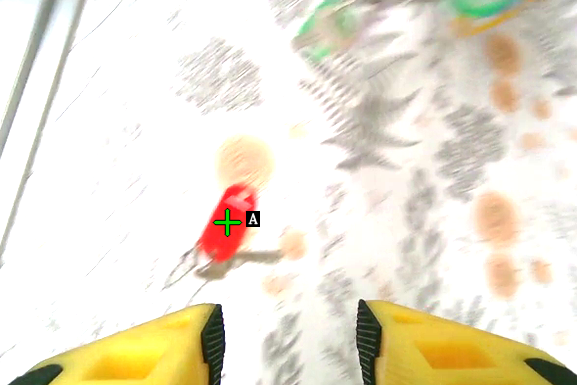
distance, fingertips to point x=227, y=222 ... 0.13 m
